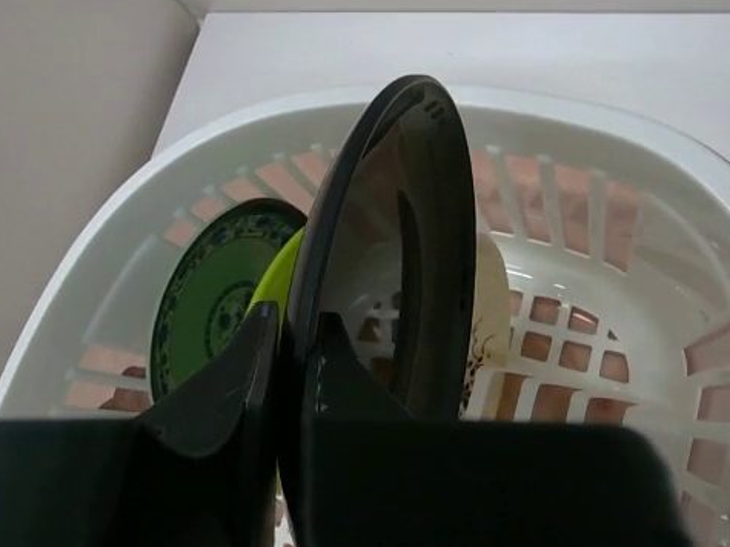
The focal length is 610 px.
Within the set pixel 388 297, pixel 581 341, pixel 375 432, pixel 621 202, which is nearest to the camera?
pixel 375 432

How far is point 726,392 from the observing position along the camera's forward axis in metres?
0.232

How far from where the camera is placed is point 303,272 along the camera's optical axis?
0.118 m

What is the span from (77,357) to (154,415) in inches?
11.03

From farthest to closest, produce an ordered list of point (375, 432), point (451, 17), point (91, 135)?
point (91, 135), point (451, 17), point (375, 432)

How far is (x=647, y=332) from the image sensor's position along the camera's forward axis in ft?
1.106

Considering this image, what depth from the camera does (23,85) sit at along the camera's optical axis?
0.431 metres

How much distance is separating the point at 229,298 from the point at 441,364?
0.164 metres

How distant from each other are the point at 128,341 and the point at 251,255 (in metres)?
0.089

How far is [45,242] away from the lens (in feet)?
1.567

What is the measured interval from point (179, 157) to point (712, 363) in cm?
25.7

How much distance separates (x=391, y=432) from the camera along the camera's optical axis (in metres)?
0.034

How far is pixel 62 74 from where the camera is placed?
18.00 inches

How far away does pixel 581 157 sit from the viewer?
0.794ft

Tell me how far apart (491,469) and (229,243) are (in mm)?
308

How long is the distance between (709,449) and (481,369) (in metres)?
0.115

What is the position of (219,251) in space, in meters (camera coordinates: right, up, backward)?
(-0.079, 0.012, -0.323)

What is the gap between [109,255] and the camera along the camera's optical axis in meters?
0.316

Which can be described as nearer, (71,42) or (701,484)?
(701,484)

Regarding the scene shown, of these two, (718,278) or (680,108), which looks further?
(680,108)

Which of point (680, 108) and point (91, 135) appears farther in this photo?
point (91, 135)

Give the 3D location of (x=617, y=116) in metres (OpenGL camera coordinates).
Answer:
(0.090, 0.057, -0.220)

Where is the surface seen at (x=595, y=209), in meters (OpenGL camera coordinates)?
(0.104, 0.029, -0.278)
